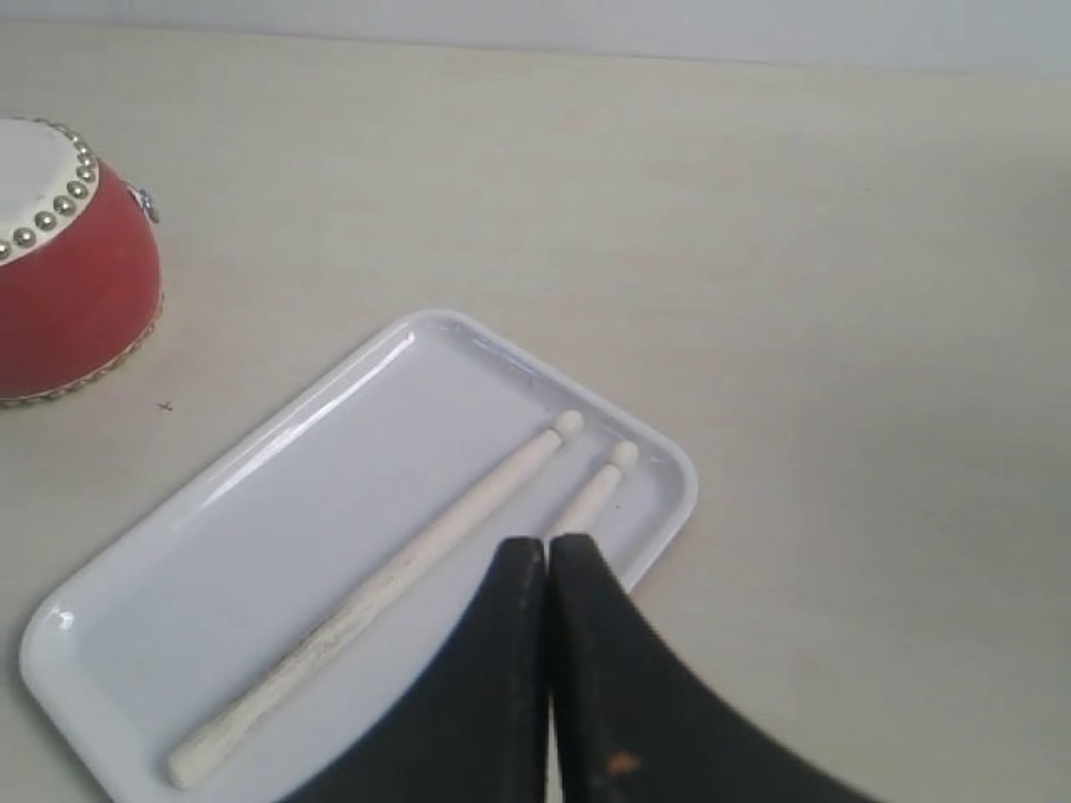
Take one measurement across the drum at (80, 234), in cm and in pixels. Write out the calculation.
Actual size ~ 12.8 cm
Edge pixels: (80, 138), (80, 387)
Size in the image = 387 - 138 = 249 px
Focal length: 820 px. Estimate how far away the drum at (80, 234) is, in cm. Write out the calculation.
Depth = focal length * actual size / size in the image = 820 * 12.8 / 249 = 42.2 cm
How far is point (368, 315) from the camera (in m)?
0.472
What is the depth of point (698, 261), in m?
0.485
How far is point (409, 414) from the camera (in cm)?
42.3
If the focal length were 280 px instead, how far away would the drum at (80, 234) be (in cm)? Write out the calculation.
Depth = focal length * actual size / size in the image = 280 * 12.8 / 249 = 14.4 cm
